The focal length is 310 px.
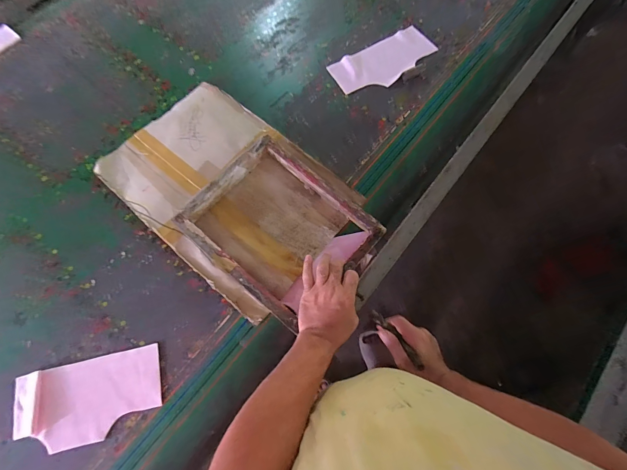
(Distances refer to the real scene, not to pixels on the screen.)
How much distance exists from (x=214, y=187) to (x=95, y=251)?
11.35 inches

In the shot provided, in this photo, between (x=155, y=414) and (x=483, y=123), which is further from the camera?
(x=483, y=123)

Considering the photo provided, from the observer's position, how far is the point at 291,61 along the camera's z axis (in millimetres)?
811

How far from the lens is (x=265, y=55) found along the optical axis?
32.39 inches

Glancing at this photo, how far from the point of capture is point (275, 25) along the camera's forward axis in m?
0.86

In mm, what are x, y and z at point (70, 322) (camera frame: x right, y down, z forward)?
(-464, 167, 592)

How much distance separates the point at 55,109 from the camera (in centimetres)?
76.6

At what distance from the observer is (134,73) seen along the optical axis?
0.80 metres

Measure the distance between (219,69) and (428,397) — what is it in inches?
33.68

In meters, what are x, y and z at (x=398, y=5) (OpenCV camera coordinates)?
(0.242, -0.649, 0.876)

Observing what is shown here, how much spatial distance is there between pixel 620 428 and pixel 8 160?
4.371ft

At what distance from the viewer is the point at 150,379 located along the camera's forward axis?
557mm

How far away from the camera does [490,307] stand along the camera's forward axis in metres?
1.37

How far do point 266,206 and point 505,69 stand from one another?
2.247ft

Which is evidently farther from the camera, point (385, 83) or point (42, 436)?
point (385, 83)

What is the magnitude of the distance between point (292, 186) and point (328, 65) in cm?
36.5

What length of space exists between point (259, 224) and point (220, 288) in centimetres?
15.0

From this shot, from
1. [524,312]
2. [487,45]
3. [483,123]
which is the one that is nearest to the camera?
[483,123]

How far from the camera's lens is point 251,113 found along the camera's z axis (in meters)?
0.72

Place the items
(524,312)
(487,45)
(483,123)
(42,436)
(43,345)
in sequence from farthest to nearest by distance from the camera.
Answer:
(524,312) > (487,45) > (483,123) > (43,345) > (42,436)

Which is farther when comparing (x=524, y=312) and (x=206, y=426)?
(x=524, y=312)

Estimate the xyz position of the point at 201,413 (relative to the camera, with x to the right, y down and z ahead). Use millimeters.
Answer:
(-194, 307, 534)

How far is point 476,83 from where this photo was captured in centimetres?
76.0
